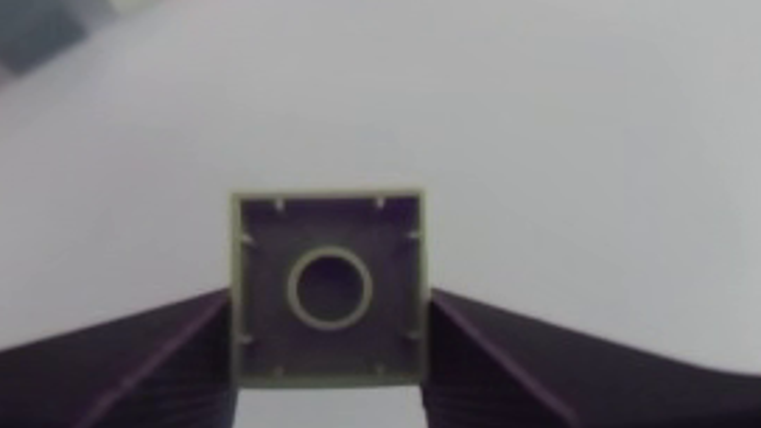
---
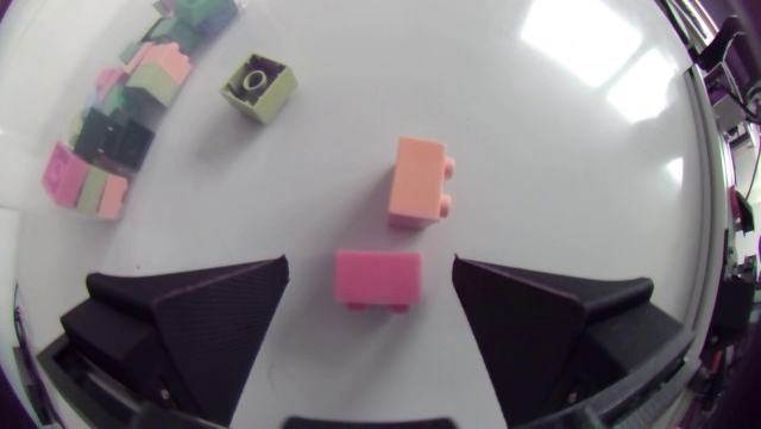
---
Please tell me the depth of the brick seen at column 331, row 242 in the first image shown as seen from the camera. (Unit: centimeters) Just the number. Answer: 10.2
